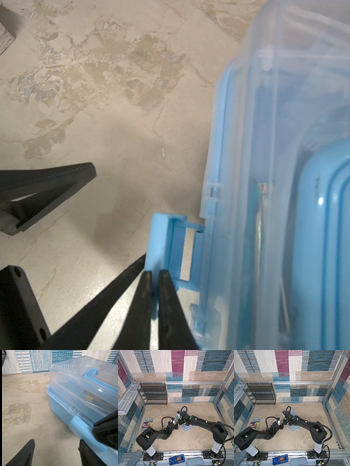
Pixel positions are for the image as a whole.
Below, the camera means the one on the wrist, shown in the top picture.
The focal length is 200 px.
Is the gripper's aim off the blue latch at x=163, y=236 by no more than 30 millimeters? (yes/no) yes
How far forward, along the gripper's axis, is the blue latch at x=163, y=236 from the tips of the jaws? about 0.015 meters
